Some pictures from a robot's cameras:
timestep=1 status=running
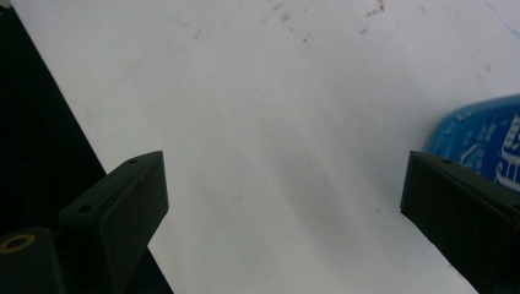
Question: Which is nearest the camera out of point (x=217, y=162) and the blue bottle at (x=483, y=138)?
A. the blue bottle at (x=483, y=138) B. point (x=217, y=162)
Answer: A. the blue bottle at (x=483, y=138)

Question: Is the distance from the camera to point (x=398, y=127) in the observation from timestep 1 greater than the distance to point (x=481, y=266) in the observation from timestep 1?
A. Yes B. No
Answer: A. Yes

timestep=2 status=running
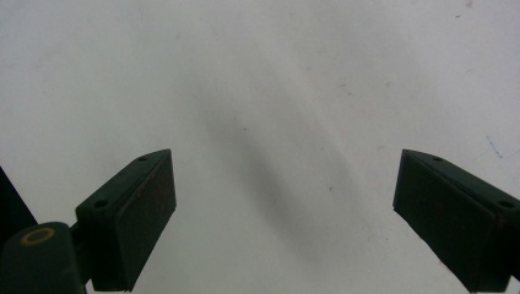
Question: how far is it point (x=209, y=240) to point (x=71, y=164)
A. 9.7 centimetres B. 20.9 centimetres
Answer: A. 9.7 centimetres

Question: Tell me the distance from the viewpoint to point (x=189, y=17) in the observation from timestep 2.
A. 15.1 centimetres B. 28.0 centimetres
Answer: A. 15.1 centimetres

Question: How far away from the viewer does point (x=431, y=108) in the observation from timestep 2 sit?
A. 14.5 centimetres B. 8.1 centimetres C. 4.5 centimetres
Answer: A. 14.5 centimetres

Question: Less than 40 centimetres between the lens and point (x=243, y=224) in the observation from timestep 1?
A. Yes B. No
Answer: A. Yes

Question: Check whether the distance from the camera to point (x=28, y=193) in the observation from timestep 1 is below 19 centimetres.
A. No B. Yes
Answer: A. No

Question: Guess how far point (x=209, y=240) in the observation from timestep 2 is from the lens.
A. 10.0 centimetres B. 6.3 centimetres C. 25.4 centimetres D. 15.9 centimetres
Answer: D. 15.9 centimetres

